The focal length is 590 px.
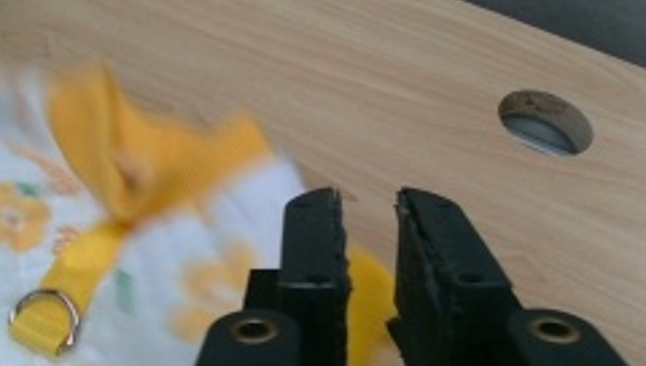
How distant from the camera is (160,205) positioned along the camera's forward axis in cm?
22.9

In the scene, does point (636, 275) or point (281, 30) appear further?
point (281, 30)

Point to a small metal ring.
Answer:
(47, 318)

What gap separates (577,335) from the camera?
6.7 centimetres

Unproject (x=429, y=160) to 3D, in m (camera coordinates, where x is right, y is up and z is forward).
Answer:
(0.050, 0.010, 0.274)

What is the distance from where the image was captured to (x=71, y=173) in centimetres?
24.2

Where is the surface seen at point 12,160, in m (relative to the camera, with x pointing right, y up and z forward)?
(-0.129, 0.009, 0.240)

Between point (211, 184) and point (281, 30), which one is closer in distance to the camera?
point (211, 184)

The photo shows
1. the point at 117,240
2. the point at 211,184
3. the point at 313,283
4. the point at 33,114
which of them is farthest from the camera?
the point at 33,114

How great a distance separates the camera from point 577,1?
60.12 inches

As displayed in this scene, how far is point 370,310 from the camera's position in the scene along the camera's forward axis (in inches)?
8.44

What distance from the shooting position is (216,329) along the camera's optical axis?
7.1 centimetres

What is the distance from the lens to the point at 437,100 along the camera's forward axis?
304mm

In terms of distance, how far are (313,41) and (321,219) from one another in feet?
0.81

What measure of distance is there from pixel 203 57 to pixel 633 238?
0.731ft

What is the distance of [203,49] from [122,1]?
6.2cm

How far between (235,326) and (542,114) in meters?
0.28

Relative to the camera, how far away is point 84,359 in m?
0.18
